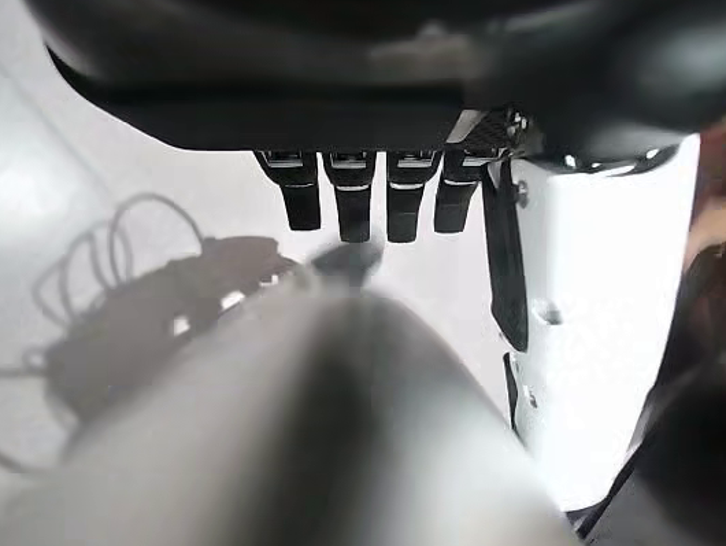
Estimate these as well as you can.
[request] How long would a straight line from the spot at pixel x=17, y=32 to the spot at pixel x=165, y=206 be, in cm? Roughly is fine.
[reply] 12 centimeters
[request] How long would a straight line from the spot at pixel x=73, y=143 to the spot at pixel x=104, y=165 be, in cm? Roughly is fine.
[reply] 2 centimeters
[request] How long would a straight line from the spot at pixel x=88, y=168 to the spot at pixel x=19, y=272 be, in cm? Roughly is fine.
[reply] 7 centimeters
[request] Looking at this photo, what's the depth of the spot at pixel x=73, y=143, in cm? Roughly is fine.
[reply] 28 centimeters
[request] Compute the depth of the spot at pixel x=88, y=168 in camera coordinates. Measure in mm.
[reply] 279 millimeters
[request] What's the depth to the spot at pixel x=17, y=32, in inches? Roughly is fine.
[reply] 10 inches
